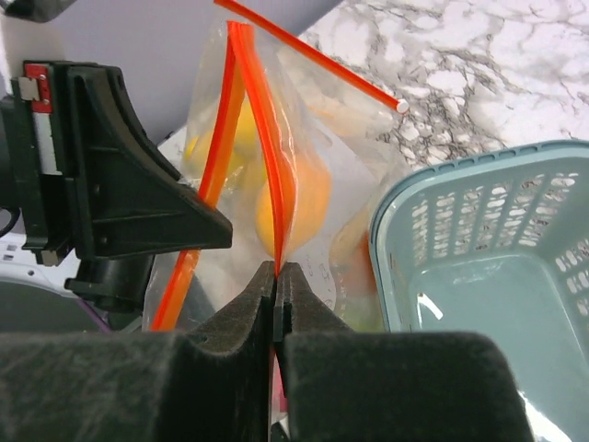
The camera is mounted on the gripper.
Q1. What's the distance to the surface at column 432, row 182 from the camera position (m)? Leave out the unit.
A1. 0.277

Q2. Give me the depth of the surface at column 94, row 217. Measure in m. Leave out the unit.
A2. 0.191

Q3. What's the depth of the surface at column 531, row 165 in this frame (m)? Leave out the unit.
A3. 0.262

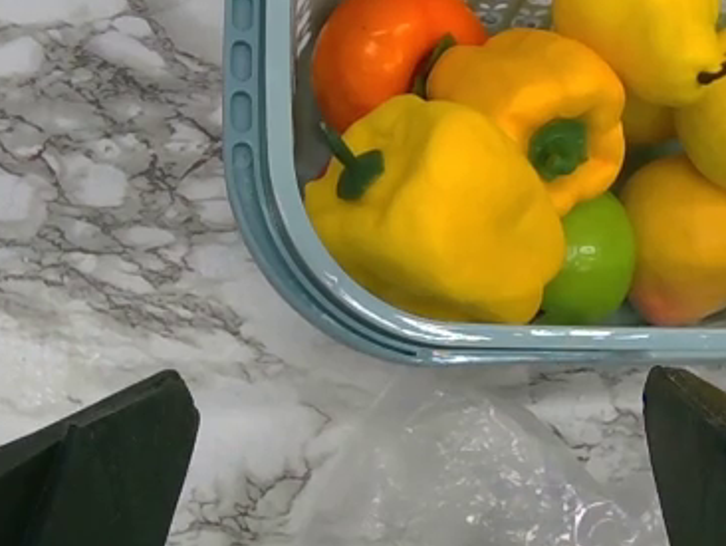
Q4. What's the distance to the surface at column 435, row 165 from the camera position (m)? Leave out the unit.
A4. 0.244

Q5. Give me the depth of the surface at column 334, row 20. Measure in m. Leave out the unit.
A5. 0.343

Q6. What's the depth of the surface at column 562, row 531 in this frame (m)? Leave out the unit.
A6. 0.395

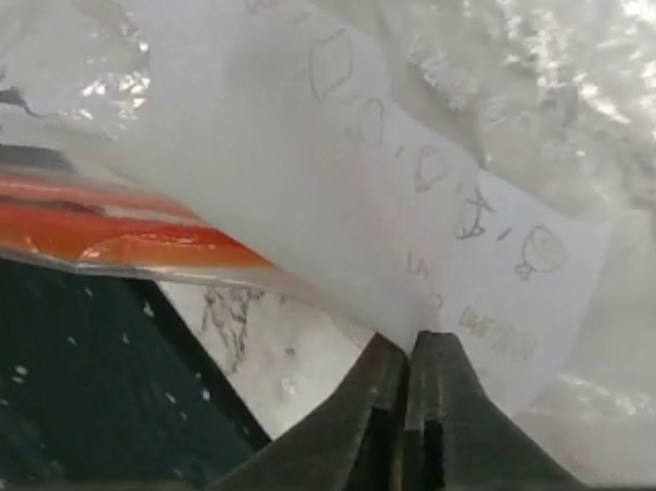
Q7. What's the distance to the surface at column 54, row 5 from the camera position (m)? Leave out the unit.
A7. 0.177

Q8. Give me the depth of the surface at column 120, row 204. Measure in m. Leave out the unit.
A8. 0.177

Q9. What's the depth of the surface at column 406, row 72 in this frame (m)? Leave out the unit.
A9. 0.174

